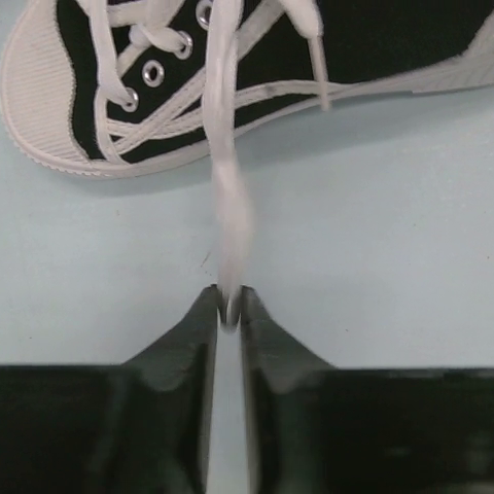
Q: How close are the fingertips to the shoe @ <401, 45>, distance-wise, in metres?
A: 0.097 m
